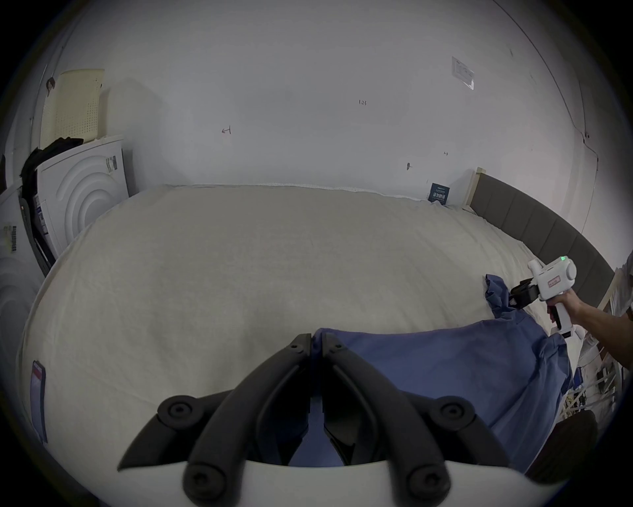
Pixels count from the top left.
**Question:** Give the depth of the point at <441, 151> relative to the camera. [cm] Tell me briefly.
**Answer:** The point at <441, 151> sits 88 cm from the camera.

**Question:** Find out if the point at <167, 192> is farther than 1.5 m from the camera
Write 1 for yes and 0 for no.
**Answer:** 0

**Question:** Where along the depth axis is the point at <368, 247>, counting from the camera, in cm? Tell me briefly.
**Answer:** Measured from the camera, the point at <368, 247> is 42 cm away.

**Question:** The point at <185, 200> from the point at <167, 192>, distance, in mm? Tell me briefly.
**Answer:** From the point at <185, 200> to the point at <167, 192> it is 199 mm.

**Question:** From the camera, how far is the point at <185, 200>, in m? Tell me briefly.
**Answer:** Seen from the camera, the point at <185, 200> lies at a depth of 0.55 m.

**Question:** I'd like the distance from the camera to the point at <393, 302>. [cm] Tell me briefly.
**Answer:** The range from the camera to the point at <393, 302> is 29 cm.

